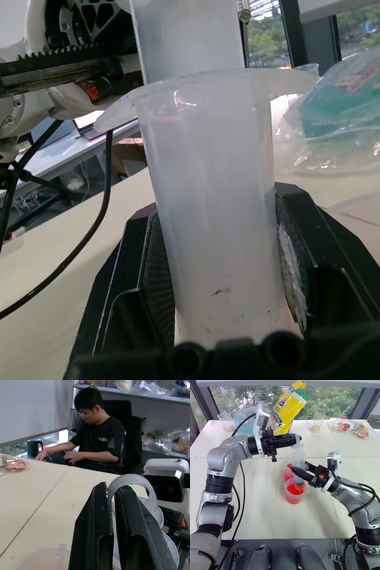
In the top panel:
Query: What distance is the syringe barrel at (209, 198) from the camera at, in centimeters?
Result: 7.5 cm or so.
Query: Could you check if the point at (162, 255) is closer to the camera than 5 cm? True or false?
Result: false
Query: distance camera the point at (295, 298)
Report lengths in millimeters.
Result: Roughly 73 mm from the viewpoint.
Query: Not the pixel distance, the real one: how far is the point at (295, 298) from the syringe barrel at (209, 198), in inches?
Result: 1.2 in
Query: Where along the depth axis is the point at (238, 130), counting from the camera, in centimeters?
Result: That's 7.4 cm.
